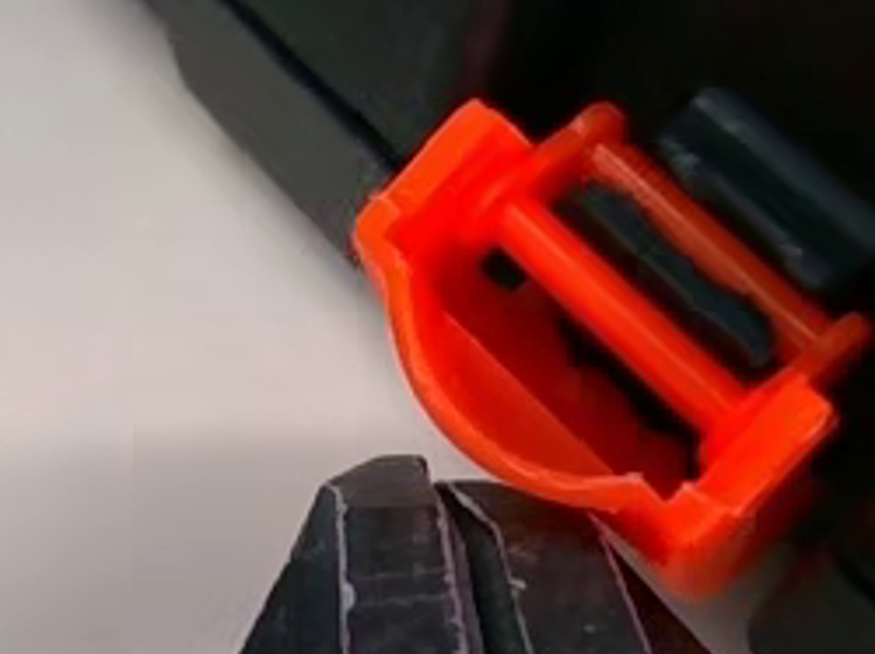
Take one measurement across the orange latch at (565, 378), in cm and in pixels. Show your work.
Physical size ~ 2.1 cm
Opposite edges: (488, 470), (705, 213)
Size in pixels = sqrt((705 - 488)**2 + (470 - 213)**2) = 336 px
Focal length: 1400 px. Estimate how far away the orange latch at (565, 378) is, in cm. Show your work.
Distance = focal length * physical size / size in pixels = 1400 * 2.1 / 336 = 8.8 cm
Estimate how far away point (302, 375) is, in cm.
13.6
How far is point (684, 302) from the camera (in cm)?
8.4
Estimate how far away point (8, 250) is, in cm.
14.3
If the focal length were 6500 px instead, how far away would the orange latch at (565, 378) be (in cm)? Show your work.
Distance = focal length * physical size / size in pixels = 6500 * 2.1 / 336 = 40.6 cm
